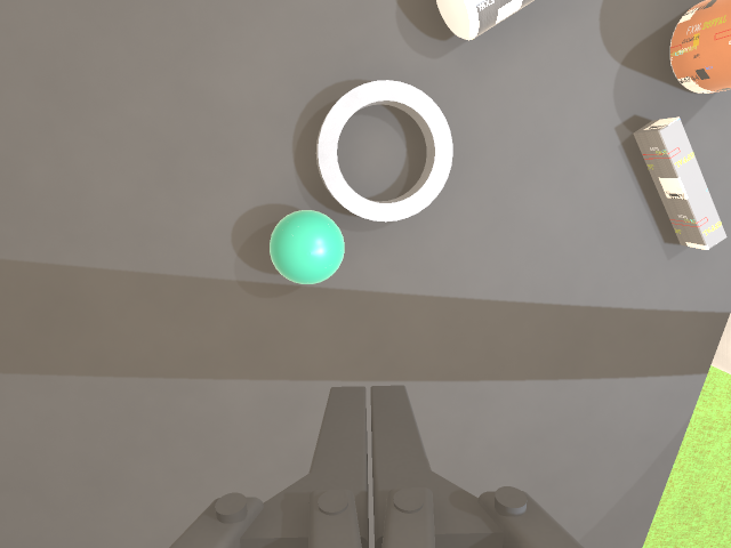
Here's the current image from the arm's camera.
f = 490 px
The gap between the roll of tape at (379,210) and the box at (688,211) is 170 millimeters.
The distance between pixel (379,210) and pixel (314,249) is 66 millimeters.
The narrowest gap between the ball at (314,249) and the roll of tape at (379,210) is 13 millimeters.
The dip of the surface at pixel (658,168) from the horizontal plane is 90°.
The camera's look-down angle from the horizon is 75°.
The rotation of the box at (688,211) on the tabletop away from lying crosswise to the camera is 58°.
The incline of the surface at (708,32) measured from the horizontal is 90°.
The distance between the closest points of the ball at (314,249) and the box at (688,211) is 268 millimeters.
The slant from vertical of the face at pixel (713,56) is 0°.
